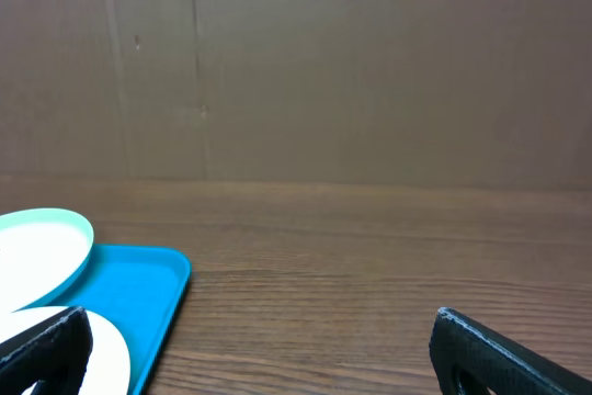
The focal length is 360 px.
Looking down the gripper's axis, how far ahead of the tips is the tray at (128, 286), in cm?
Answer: about 23.2 centimeters
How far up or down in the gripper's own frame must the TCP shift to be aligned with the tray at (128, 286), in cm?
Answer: 17.5 centimeters down
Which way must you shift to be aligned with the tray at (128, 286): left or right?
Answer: left
